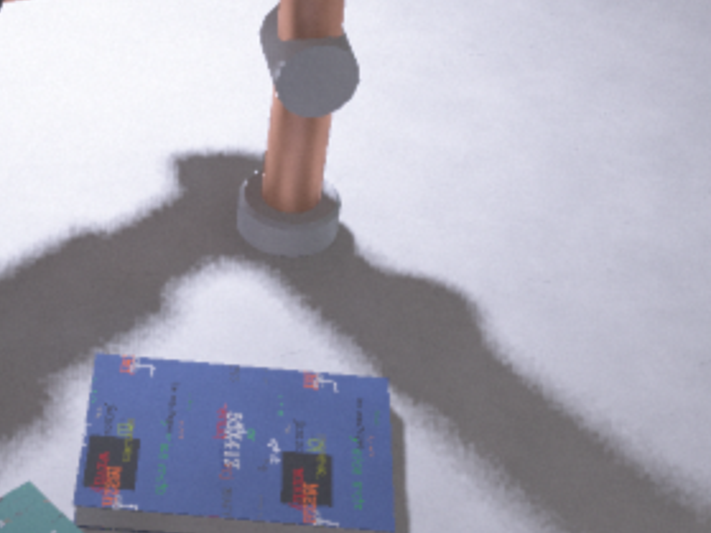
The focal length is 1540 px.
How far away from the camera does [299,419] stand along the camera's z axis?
3.550 ft

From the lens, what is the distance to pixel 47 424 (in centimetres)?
107.7

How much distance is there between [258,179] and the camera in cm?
126.7

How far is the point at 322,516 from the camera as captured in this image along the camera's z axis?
1016 millimetres

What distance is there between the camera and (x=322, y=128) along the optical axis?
119.6 cm
